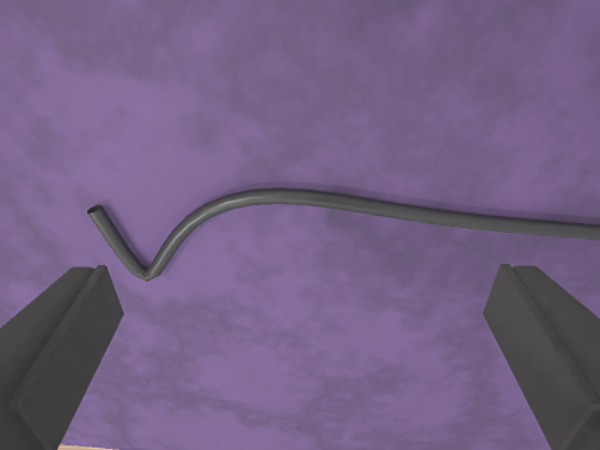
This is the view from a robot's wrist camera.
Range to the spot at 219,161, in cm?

I'd estimate 15.6 cm.

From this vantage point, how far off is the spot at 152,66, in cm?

Roughly 13.6 cm from the viewpoint.

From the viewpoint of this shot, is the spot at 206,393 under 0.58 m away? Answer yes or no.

yes

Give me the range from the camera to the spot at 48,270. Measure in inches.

Maybe 7.7 in.

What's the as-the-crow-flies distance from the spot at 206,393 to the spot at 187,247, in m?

0.121 m

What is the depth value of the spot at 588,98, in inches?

Looks like 5.4 in.

